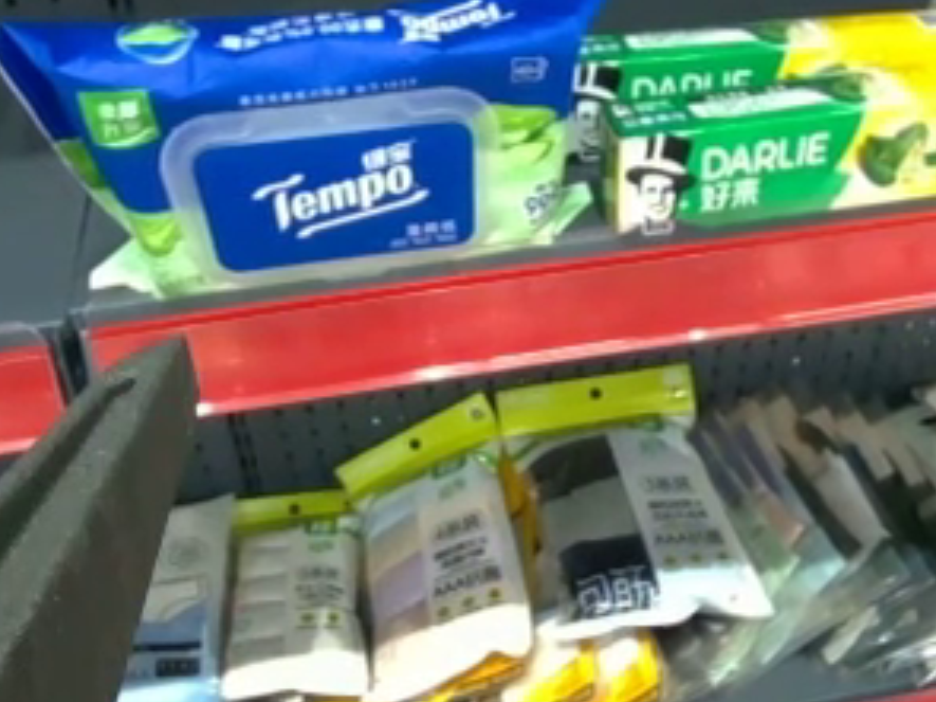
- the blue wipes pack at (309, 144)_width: 9.9 centimeters
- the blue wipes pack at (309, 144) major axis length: 18.2 centimeters
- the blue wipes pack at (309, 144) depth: 36.5 centimeters
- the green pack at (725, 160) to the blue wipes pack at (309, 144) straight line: 17.9 centimeters
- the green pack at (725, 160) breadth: 5.7 centimeters
